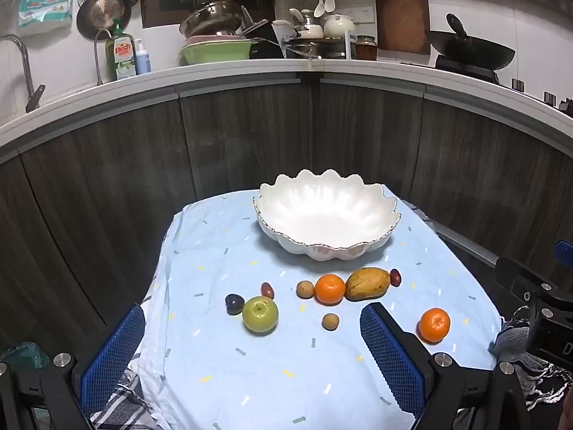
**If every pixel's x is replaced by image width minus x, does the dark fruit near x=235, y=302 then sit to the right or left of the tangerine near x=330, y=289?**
right

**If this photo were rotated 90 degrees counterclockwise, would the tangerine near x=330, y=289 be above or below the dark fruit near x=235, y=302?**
above

